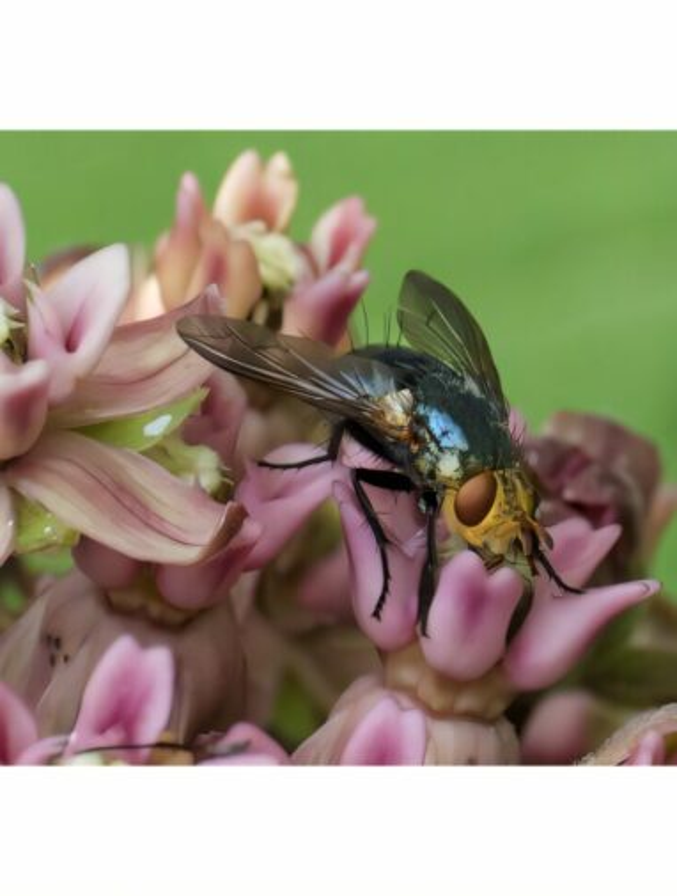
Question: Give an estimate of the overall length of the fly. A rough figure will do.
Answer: Approx. 14 mm.

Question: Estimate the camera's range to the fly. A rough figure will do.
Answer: Approx. 73 mm.

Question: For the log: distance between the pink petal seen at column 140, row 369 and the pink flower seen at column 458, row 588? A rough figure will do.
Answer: Approx. 12 mm.

